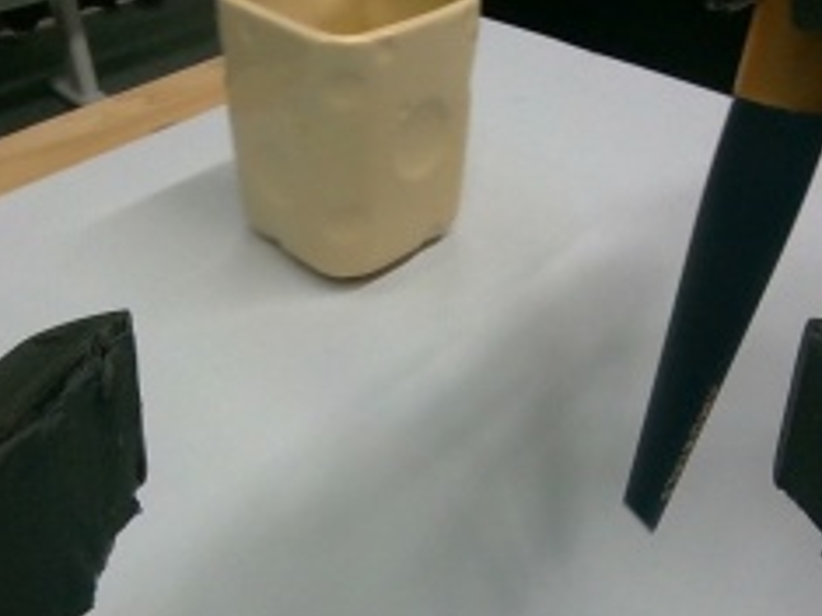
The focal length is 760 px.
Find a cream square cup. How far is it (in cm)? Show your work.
Pixel: (313, 145)
Edges: (229, 113), (466, 113)
Span in pixels = 466 - 229 = 237 px
Physical span: about 9.8 cm
Distance = focal length * physical span / span in pixels = 760 * 9.8 / 237 = 31.4 cm
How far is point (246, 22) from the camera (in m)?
0.281
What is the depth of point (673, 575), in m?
0.235
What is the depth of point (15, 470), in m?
0.067
